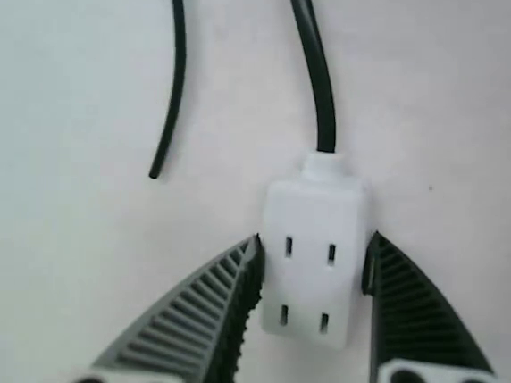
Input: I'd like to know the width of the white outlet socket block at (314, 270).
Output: 2.9cm
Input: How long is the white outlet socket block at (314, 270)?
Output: 5.2cm
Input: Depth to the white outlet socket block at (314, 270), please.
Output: 11.0cm
